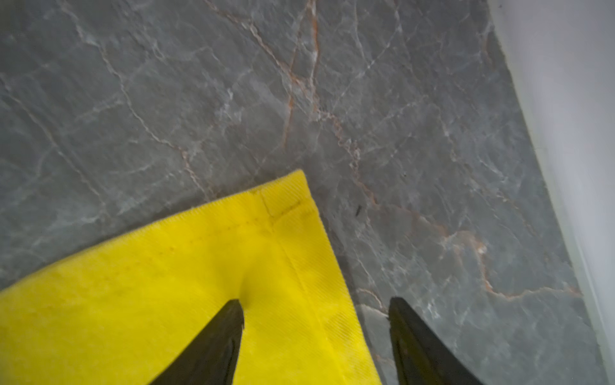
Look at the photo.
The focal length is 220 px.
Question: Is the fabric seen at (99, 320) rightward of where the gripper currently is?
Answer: No.

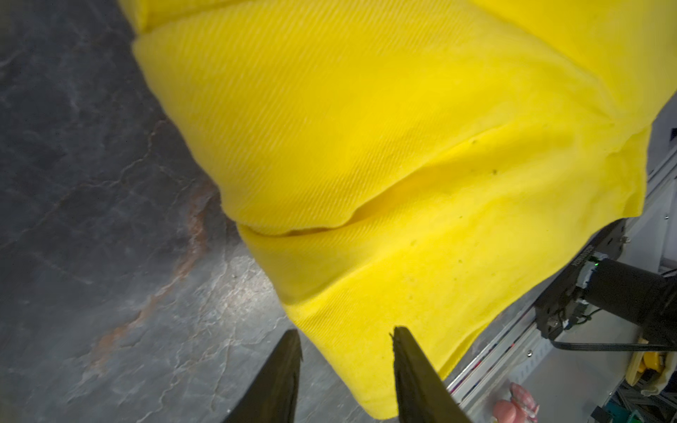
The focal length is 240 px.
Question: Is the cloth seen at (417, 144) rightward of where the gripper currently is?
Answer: Yes.

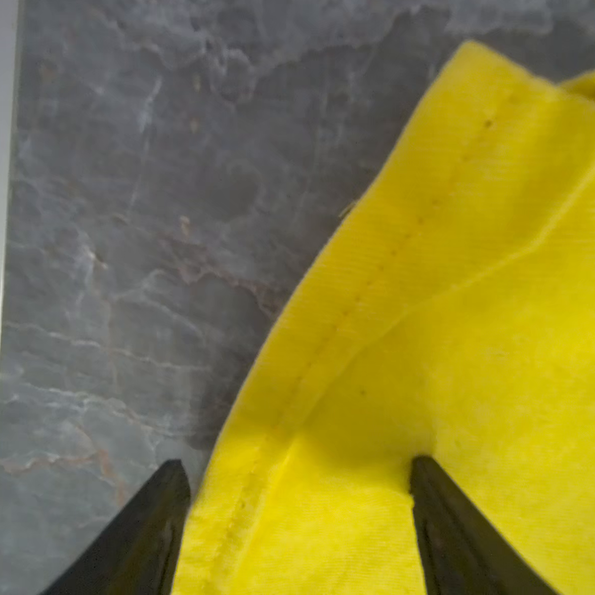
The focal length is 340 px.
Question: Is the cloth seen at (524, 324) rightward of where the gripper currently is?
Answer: Yes.

